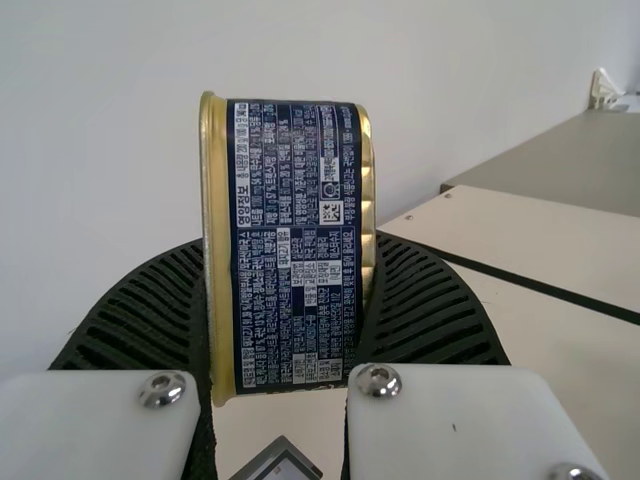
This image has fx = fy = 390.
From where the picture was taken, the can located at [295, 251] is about ten centimetres away.
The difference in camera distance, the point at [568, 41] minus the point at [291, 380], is one hundred ten centimetres.
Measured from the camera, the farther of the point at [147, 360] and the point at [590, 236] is the point at [590, 236].
